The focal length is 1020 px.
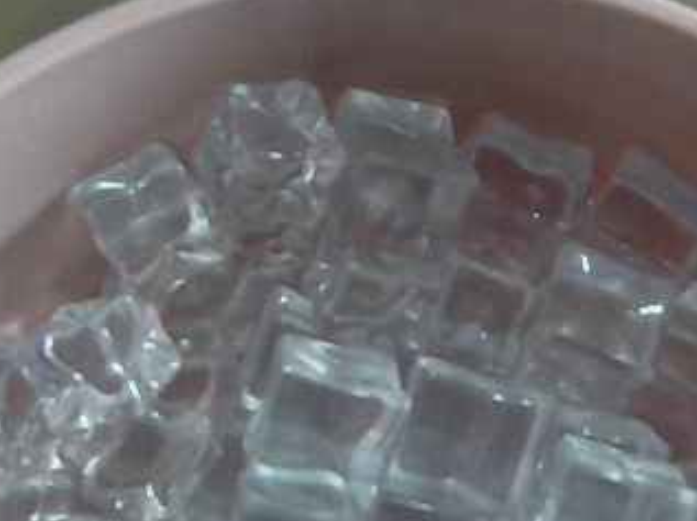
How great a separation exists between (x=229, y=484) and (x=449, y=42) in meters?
0.086

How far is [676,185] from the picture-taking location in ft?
0.594

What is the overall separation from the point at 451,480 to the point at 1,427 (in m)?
0.080

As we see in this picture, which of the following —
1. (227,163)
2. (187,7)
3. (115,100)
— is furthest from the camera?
(227,163)

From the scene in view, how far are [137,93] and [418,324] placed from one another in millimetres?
62

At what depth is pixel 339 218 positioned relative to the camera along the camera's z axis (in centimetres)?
18.1

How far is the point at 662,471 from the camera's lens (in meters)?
0.171

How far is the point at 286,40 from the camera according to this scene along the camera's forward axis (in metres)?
0.155

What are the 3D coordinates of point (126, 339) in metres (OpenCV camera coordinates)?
(-0.039, 0.014, 0.185)

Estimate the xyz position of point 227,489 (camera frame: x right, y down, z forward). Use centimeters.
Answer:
(-2.1, 4.0, 18.2)

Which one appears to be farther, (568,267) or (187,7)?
(568,267)

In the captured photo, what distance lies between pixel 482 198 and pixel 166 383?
66mm

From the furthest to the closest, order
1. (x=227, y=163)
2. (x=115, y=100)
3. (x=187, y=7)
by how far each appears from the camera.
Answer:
(x=227, y=163) > (x=115, y=100) > (x=187, y=7)

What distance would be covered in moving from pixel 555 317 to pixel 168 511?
0.077 m

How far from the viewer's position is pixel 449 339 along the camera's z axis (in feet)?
0.593

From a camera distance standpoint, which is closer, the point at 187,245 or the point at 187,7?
the point at 187,7

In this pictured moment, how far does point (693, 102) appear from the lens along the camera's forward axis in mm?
153

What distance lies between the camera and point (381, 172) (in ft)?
0.591

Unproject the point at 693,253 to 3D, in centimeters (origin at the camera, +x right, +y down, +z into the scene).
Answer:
(6.4, -0.1, 18.3)

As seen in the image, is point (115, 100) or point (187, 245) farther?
point (187, 245)

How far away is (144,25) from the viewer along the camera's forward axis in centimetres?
13.3

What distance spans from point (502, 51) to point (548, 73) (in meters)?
0.010

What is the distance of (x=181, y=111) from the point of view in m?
0.173
